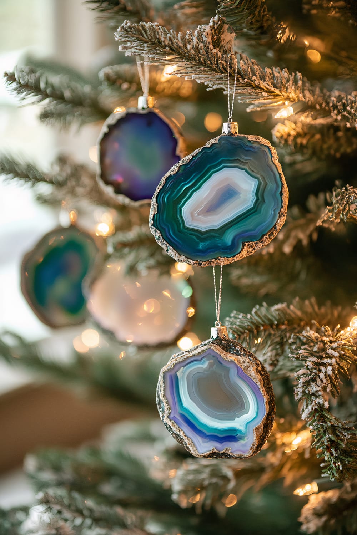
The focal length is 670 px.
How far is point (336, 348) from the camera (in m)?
0.337
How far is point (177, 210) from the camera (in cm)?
35.5
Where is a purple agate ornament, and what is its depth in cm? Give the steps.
Location: (217, 400)
Endpoints: (189, 350), (248, 456)
Size in pixels = √((248 − 189)² + (456 − 350)²) = 121 px
Actual size ≈ 6.4 cm
Distance from the camera = focal length × actual size ÷ size in pixels = 670 × 6.4 ÷ 121 = 35.4 cm
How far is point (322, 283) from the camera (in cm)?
48.2
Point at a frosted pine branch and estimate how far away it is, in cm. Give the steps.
Location: (277, 328)
Endpoints: (236, 339), (338, 309)
Size in pixels = √((338 − 236)² + (339 − 309)²) = 106 px
Actual size ≈ 6.0 cm
Distance from the camera = focal length × actual size ÷ size in pixels = 670 × 6.0 ÷ 106 = 37.9 cm
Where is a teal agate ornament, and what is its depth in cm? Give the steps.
Location: (221, 201)
Endpoints: (165, 250), (275, 151)
Size in pixels = √((275 − 165)² + (250 − 151)²) = 148 px
Actual size ≈ 7.8 cm
Distance from the camera = focal length × actual size ÷ size in pixels = 670 × 7.8 ÷ 148 = 35.3 cm
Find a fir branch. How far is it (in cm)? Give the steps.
Location: (213, 62)
Endpoints: (119, 28), (322, 100)
Size in pixels = √((322 − 119)² + (100 − 28)²) = 215 px
Actual size ≈ 11.2 cm
Distance from the camera = focal length × actual size ÷ size in pixels = 670 × 11.2 ÷ 215 = 34.9 cm
